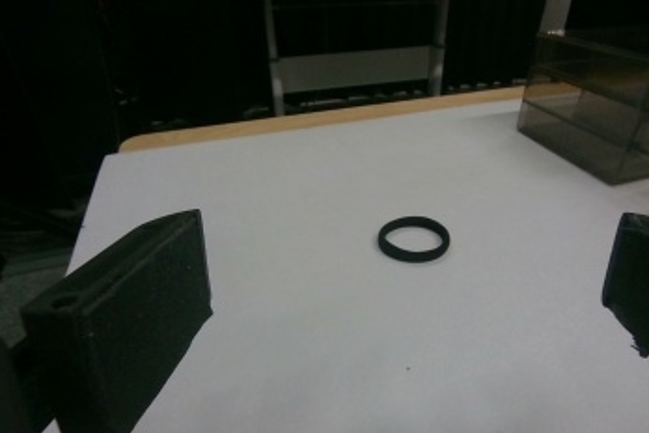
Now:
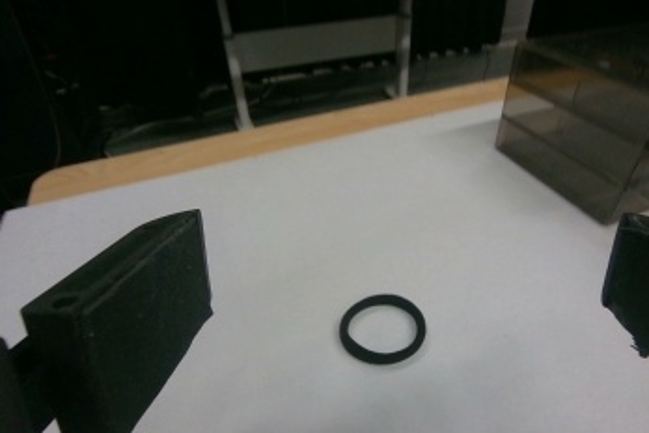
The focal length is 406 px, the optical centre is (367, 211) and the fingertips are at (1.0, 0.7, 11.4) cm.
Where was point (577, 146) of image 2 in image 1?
[586, 119]
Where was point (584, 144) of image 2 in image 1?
[593, 116]
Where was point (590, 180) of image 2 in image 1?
[598, 146]
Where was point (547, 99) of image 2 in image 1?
[560, 80]
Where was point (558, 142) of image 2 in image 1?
[569, 116]
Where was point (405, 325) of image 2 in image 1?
[433, 237]
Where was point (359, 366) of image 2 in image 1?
[394, 261]
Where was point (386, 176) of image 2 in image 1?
[420, 144]
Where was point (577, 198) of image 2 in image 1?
[588, 166]
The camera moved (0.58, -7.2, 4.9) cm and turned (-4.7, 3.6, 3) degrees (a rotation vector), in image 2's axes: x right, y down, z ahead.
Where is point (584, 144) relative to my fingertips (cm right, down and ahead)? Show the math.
Same point in image 1: (593, 116)
Lens distortion: small
With the camera's turn undone = (593, 116) rotated by (4.7, -3.6, -3) degrees = (560, 73)
Disparity in y = 73 - 144 = -71 px
Pixels from centre = 73 - 211 = -138 px
Depth = (focal length * move down - pixels from centre * move ahead) / disparity = (406 * (-7.2) - (-138) * 4.9) / (-71) = (-2923.2 - (-676.2)) / (-71) = -2247 / (-71) = 31.6 cm
Right of the camera ~ 17.1 cm
Down from the camera ~ -5.2 cm
From the fingertips = (right, down, depth) - fingertips = (17.1, -5.2, 31.6) - (1.0, 0.7, 11.4) = (16.1, -5.9, 20.2) cm
Between the fingers? no
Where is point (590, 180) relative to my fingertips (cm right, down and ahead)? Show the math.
Same point in image 1: (598, 146)
Lens distortion: small
With the camera's turn undone = (598, 146) rotated by (4.7, -3.6, -3) degrees = (565, 103)
Disparity in y = 103 - 180 = -77 px
Pixels from centre = 103 - 211 = -108 px
Depth = (focal length * move down - pixels from centre * move ahead) / disparity = (406 * (-7.2) - (-108) * 4.9) / (-77) = (-2923.2 - (-529.2)) / (-77) = -2394 / (-77) = 31.1 cm
Right of the camera = (x - centre x) * depth / focal length = (590 - 367) * 31.1 / 406 = 17.1 cm
Down from the camera = (y - centre y) * depth / focal length = (180 - 211) * 31.1 / 406 = -2.4 cm
From the fingertips = (right, down, depth) - fingertips = (17.1, -2.4, 31.1) - (1.0, 0.7, 11.4) = (16.1, -3.1, 19.7) cm
Between the fingers? no
